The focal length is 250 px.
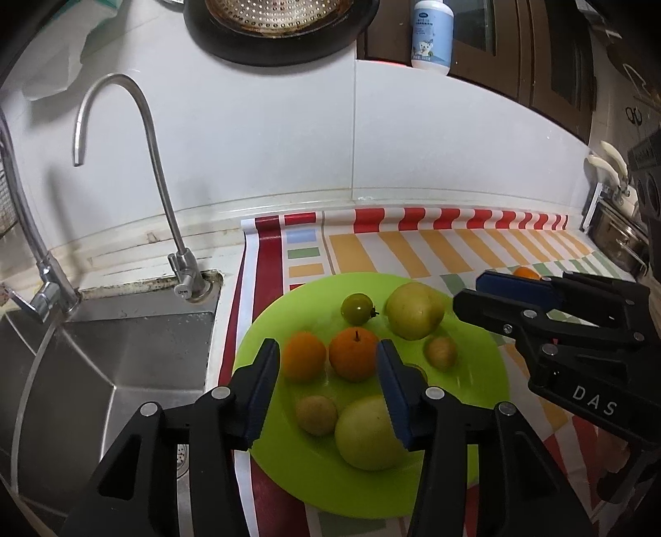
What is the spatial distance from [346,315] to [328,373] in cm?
5.5

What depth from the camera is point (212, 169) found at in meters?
0.287

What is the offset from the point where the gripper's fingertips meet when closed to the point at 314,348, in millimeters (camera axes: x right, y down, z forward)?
(-9, 14, 48)

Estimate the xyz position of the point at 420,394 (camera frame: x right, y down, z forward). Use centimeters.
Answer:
(3.1, 3.8, 7.5)

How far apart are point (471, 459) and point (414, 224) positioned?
1.077 ft

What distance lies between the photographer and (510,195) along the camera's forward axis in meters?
0.380

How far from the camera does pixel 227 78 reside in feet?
0.698

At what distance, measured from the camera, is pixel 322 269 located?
300mm

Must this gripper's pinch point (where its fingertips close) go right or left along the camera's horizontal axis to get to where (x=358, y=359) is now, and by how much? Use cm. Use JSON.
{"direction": "right", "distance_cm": 2.1}

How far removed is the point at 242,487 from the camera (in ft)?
0.398

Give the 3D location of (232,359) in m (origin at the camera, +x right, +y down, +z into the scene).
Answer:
(-0.083, 0.069, 0.204)

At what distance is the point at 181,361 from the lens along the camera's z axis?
0.219 metres

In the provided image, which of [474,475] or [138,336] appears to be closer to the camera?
[474,475]

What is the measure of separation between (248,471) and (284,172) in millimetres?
328

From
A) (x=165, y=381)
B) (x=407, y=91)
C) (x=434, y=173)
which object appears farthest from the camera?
(x=434, y=173)

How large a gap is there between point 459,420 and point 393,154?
0.339 m

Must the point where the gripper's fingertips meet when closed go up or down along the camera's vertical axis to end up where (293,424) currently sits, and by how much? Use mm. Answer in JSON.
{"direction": "down", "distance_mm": 62}

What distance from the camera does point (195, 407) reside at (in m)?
0.065

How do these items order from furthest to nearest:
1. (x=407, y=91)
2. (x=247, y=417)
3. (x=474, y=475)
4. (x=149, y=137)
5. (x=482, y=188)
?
(x=482, y=188), (x=407, y=91), (x=149, y=137), (x=474, y=475), (x=247, y=417)

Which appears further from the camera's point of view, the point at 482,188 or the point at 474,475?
the point at 482,188

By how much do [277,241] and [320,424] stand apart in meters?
0.262

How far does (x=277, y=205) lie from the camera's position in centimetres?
33.4

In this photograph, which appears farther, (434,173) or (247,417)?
(434,173)

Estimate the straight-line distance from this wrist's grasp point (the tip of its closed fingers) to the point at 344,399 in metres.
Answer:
0.068

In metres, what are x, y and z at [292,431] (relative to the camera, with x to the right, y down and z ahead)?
(-0.023, 0.099, 0.145)

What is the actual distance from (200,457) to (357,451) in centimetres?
9.9

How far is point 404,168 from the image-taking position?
331mm
